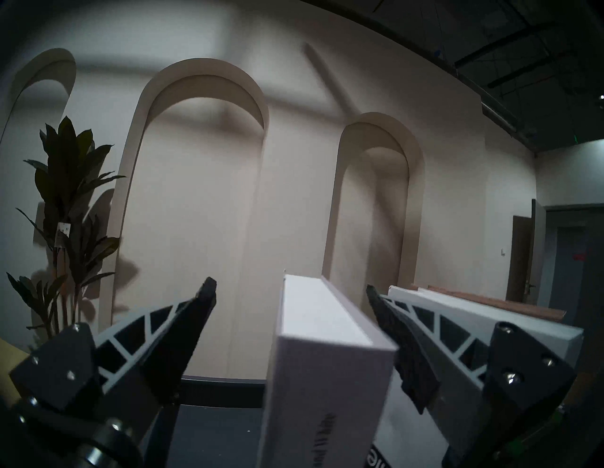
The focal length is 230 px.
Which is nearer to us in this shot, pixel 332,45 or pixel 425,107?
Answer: pixel 332,45
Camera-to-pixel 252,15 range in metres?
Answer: Roughly 1.4 meters from the viewpoint.
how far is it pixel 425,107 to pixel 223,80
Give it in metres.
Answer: They're about 1.7 meters apart.
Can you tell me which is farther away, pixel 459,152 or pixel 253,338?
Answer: Farther: pixel 459,152
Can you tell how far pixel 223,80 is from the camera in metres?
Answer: It's roughly 1.5 meters from the lens.
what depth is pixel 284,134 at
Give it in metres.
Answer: Looks like 1.4 meters.
